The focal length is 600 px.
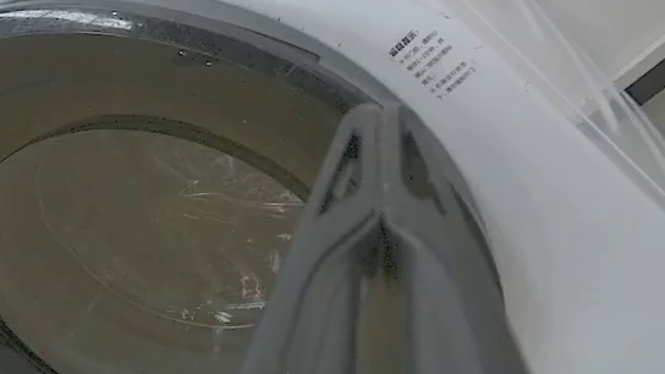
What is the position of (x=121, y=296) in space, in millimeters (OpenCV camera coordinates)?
(-187, 95, 571)

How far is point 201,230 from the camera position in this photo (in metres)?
0.516

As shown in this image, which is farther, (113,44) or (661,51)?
(661,51)

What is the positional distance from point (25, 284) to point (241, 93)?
0.317m

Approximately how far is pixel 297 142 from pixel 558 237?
0.644 ft

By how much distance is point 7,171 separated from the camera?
460 mm

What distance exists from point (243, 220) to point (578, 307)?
0.266m

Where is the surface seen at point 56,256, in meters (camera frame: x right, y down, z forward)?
(-0.235, 0.057, 0.545)

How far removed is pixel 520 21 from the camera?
52.4 centimetres

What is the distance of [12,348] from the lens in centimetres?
55.2

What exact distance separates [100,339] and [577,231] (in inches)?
16.68

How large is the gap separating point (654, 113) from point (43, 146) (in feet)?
2.685

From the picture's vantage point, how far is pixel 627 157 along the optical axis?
0.424 metres

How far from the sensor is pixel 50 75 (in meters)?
0.352

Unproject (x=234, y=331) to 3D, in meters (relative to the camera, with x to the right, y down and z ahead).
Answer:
(-0.088, 0.128, 0.578)

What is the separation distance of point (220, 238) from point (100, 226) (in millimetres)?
103

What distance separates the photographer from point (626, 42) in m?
0.841

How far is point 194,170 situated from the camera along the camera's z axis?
1.562 feet

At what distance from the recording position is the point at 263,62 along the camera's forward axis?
1.046ft
